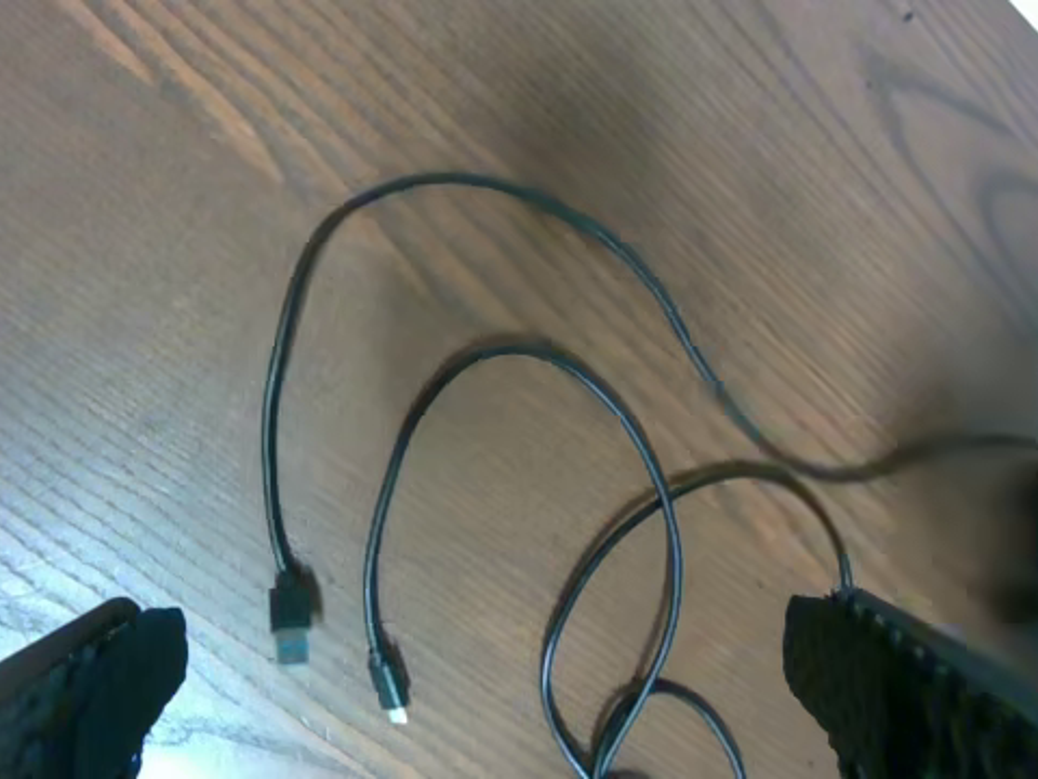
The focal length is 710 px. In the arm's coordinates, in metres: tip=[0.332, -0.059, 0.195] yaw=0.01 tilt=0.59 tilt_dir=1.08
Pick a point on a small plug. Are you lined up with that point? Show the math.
Small plug: pixel (293, 596)
Where the gripper would land: (331, 495)
Offset right in the image ≈ -0.014 m
Offset up in the image ≈ -0.040 m
Image right, in the arm's axes = (cos(yaw), sin(yaw)) = (cos(0.01), sin(0.01)) = (1.000, 0.010)
Image up, in the arm's axes = (-sin(yaw), cos(yaw)) = (-0.010, 1.000)
Move = offset right * image right + offset up * image up = -0.014 * (1.000, 0.010) + (-0.040) * (-0.010, 1.000) = (-0.014, -0.040) m
Goal = tip + move = (0.332, -0.059) + (-0.014, -0.040) = (0.318, -0.099) m
Length of the move = sqrt((-0.014)^2 + (-0.040)^2) = 0.042 m
Lined up (within 0.02 m)? 0.042 >= 0.02, so no
